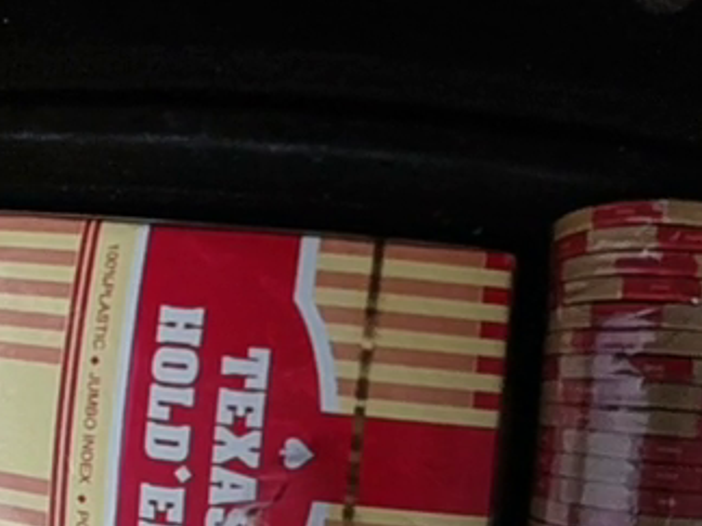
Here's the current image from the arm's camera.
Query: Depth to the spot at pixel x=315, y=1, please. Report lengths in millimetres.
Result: 98mm.
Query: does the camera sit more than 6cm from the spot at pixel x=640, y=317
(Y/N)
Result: Y.
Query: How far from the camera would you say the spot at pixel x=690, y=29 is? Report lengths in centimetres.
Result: 9.2cm.
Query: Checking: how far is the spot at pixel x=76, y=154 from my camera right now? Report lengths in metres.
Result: 0.104m.
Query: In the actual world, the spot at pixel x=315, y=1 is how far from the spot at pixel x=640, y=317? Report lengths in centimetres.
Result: 6.0cm.
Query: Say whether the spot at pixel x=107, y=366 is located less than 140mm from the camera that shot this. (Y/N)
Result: Y.
